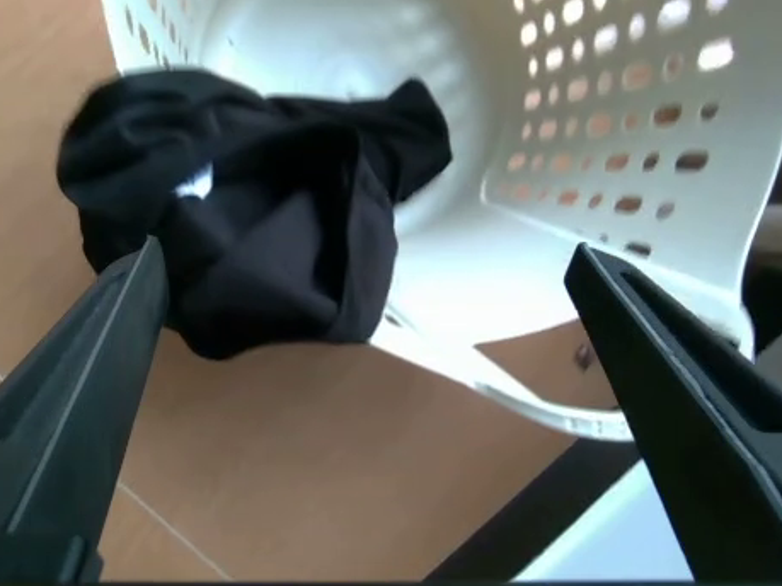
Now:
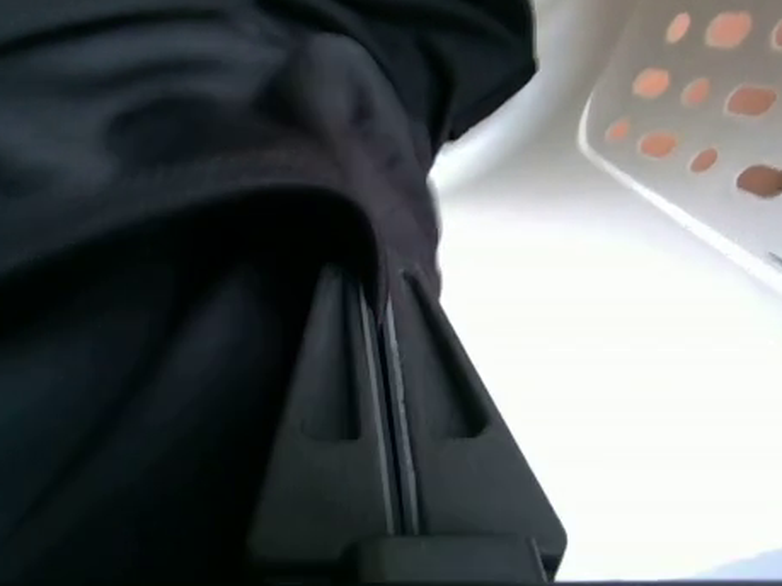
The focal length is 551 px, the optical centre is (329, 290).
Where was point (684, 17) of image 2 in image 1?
[530, 126]
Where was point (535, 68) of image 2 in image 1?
[451, 158]
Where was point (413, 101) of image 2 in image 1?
[378, 175]
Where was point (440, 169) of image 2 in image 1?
[397, 221]
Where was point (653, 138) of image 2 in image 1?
[519, 189]
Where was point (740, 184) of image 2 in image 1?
[559, 202]
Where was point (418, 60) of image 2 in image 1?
[380, 152]
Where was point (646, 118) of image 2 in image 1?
[516, 179]
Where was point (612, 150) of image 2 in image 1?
[499, 200]
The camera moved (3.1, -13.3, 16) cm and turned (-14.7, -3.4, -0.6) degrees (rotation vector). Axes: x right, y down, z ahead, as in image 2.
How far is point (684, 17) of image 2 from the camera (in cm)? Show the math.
Same point in image 1: (530, 126)
Lens distortion: small
Corrected for the turn = (530, 126) rotated by (14.7, 3.4, 0.6) degrees = (598, -49)
Parallax in x = 598 - 684 = -86 px
Pixels from centre = 598 - 329 = 269 px
Depth = (focal length * move right - pixels from centre * move ahead) / parallax = (551 * 3.1 - 269 * 16) / (-86) = (1708.1 - 4304) / (-86) = -2595.9 / (-86) = 30.2 cm
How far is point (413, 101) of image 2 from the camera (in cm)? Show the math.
Same point in image 1: (378, 175)
Lens distortion: small
Corrected for the turn = (378, 175) rotated by (14.7, 3.4, 0.6) degrees = (420, 15)
Parallax in y = 15 - 101 = -86 px
Pixels from centre = 15 - 290 = -275 px
Depth = (focal length * move down - pixels from centre * move ahead) / parallax = (551 * (-13.3) - (-275) * 16) / (-86) = (-7328.3 - (-4400)) / (-86) = -2928.3 / (-86) = 34.1 cm
